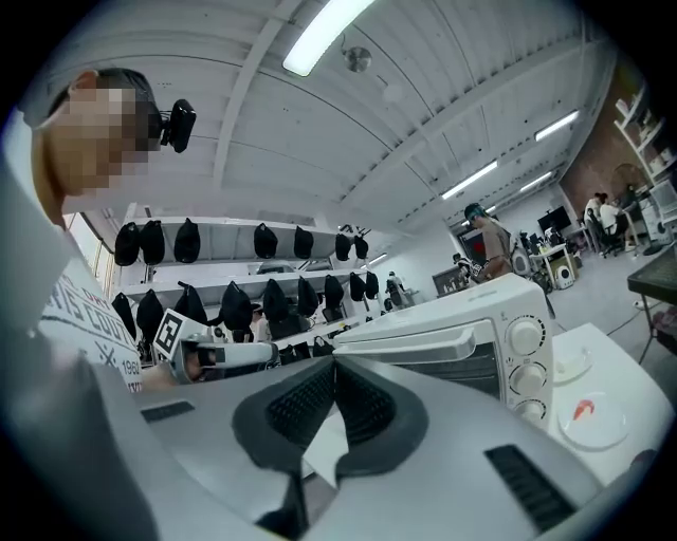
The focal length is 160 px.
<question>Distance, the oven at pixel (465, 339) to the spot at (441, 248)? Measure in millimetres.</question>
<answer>My estimate is 4962 millimetres.</answer>
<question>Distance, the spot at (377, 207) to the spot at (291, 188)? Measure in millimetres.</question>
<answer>My estimate is 1858 millimetres.</answer>
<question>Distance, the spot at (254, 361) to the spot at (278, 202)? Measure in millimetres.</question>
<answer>My estimate is 2217 millimetres.</answer>
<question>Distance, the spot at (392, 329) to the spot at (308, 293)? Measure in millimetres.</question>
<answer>My estimate is 834 millimetres.</answer>
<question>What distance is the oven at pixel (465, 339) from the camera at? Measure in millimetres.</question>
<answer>I'd estimate 146 millimetres.</answer>
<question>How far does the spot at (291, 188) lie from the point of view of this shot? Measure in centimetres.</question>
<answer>Roughly 206.5 centimetres.</answer>
